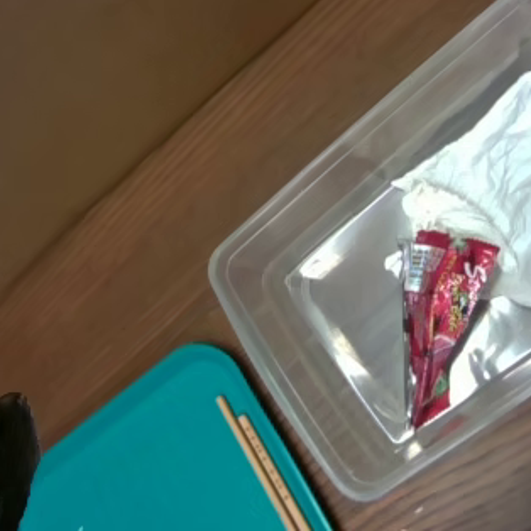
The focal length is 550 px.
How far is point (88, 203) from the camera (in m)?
0.564
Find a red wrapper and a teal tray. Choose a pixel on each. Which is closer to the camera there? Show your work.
Red wrapper: pixel (448, 268), depth ≈ 36.4 cm
Teal tray: pixel (149, 470), depth ≈ 48.2 cm
Compare the depths: 36.4 < 48.2
Closer to the camera: red wrapper
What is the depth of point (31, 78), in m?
0.414
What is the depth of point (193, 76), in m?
0.502
